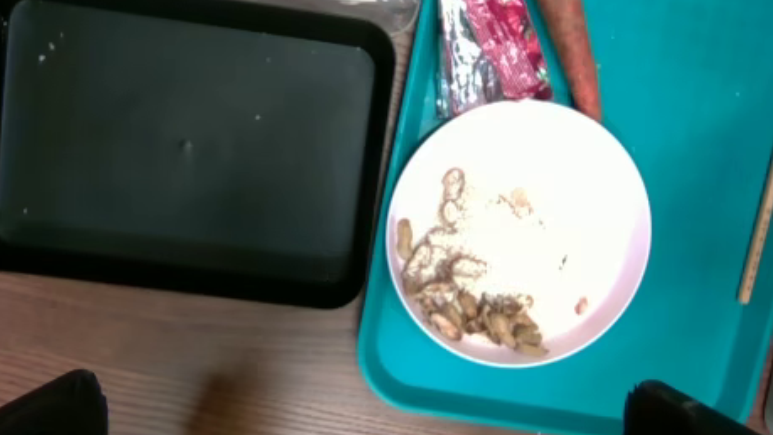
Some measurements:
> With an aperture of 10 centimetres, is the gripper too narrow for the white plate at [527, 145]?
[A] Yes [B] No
[A]
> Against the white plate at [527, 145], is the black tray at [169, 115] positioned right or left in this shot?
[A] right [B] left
[B]
